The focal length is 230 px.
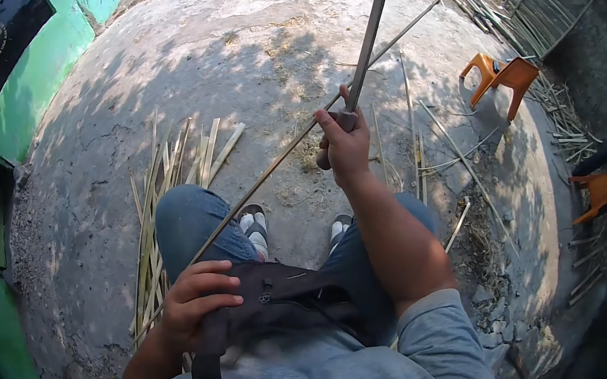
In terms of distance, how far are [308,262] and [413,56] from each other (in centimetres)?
119.6

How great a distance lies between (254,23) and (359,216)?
53.62 inches

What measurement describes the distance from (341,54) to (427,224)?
39.38 inches

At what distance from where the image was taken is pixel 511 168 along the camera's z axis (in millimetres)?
847

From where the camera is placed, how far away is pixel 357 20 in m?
1.17

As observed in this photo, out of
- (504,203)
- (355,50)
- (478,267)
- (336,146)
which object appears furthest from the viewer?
(355,50)

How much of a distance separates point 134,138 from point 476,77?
1.87 metres

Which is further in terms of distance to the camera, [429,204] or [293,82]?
[293,82]

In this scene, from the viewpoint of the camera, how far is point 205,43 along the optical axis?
107.2 cm

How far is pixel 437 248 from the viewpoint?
0.29 metres

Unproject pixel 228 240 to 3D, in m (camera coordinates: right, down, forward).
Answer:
(-0.136, 0.093, 0.404)

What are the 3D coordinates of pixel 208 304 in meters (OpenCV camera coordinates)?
(-0.097, 0.119, 0.205)

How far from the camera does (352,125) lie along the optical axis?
0.34 metres

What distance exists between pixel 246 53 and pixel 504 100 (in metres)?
1.54

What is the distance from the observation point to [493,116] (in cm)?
95.8

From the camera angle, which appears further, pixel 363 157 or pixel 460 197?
pixel 460 197

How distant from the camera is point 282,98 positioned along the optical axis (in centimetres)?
93.8

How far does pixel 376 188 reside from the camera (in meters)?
0.33

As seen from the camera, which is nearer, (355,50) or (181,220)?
(181,220)

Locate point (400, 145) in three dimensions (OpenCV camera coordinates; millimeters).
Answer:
(399, -180, 893)

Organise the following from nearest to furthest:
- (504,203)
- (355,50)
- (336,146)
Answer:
(336,146) → (504,203) → (355,50)

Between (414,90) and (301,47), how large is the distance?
2.018ft

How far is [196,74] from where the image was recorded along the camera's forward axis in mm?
986
